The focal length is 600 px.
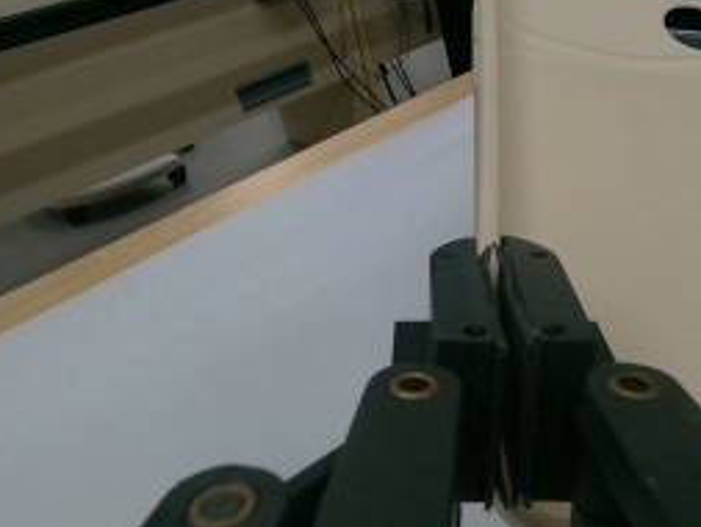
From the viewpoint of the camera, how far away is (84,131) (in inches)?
53.74

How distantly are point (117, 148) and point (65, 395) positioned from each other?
1199 millimetres

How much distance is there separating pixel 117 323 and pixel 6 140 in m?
1.110

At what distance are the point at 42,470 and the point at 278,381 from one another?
10.8cm

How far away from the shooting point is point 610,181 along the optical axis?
4.69 inches

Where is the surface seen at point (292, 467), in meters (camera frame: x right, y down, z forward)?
(-0.023, 0.083, 0.249)

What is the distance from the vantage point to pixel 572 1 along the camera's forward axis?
6.00 inches

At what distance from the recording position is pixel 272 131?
2.352 m

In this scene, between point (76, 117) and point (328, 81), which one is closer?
point (76, 117)

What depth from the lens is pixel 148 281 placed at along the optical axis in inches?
15.84

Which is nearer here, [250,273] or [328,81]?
[250,273]

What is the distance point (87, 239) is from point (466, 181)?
1774 millimetres

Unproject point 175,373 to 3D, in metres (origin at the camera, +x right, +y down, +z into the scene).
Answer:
(-0.087, 0.056, 0.319)

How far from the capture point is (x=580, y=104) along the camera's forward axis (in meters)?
0.132

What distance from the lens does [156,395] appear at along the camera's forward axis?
308 millimetres

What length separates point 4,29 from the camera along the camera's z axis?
0.955 metres

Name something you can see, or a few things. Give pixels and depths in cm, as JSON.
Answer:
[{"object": "case", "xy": [655, 184], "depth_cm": 11.8}]

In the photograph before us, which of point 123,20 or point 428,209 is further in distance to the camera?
point 123,20
